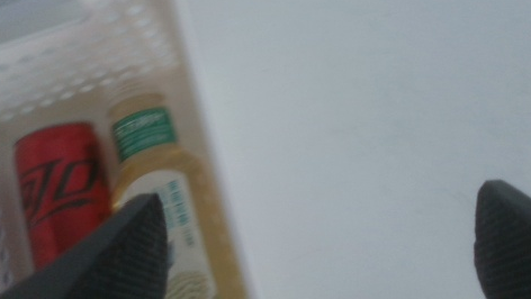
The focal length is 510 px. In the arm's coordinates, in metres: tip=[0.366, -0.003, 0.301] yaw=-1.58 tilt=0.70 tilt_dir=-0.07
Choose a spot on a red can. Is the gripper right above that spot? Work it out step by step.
Red can: pixel (57, 189)
Spot straight below the gripper: (302, 262)
Offset right in the picture ≈ -0.156 m
Offset up in the picture ≈ 0.048 m
Picture right, in the arm's axes = (cos(yaw), sin(yaw)) = (cos(-1.58), sin(-1.58)) = (-0.009, -1.000)
Picture up, in the arm's axes = (-sin(yaw), cos(yaw)) = (1.000, -0.009)
Move = offset right × picture right + offset up × picture up = -0.156 × (-0.009, -1.000) + 0.048 × (1.000, -0.009) = (0.049, 0.156) m
Target = tip + move = (0.366, -0.003) + (0.049, 0.156) = (0.415, 0.153) m
Distance to move = √(0.049² + 0.156²) = 0.164 m
Lined up (within 0.02 m)? 0.164 ≥ 0.02, so no
